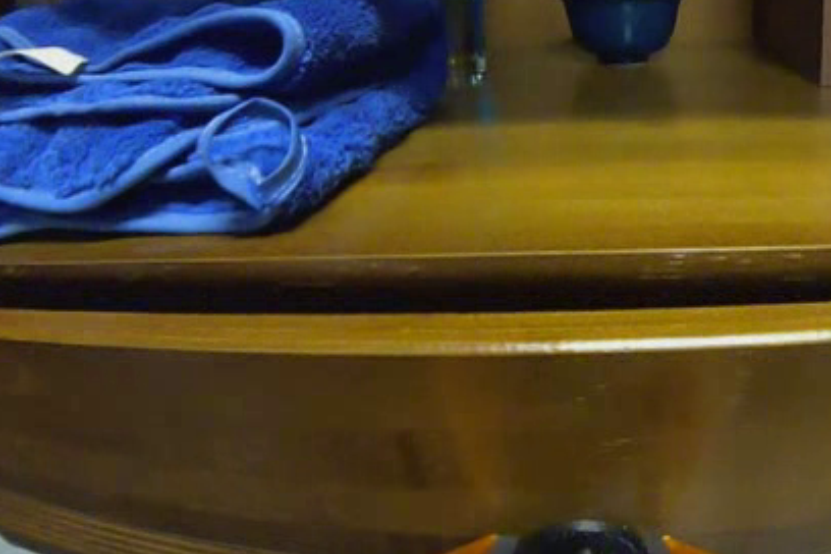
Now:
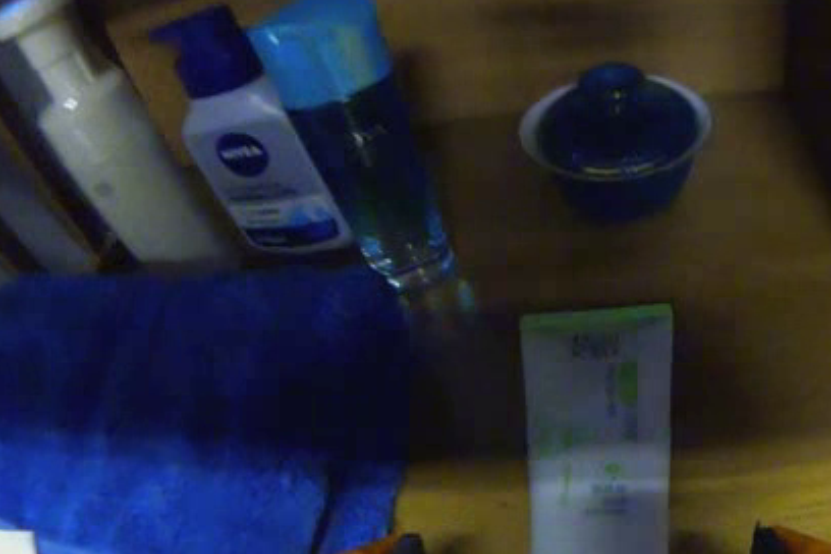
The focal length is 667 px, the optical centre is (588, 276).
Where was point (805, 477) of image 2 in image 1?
[764, 124]
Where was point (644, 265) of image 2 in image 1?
[633, 75]
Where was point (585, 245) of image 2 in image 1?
[588, 71]
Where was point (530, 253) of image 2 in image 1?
[544, 73]
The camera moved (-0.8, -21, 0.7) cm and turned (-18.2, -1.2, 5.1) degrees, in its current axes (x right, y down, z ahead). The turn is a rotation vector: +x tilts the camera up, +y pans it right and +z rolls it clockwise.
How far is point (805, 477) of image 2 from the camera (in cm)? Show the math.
Match in image 1: (764, 124)
Lens distortion: too large to triangulate
Estimated depth ≈ 19.2 cm
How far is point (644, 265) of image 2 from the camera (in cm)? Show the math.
Match in image 1: (633, 75)
Lens distortion: too large to triangulate
Estimated depth ≈ 26.5 cm
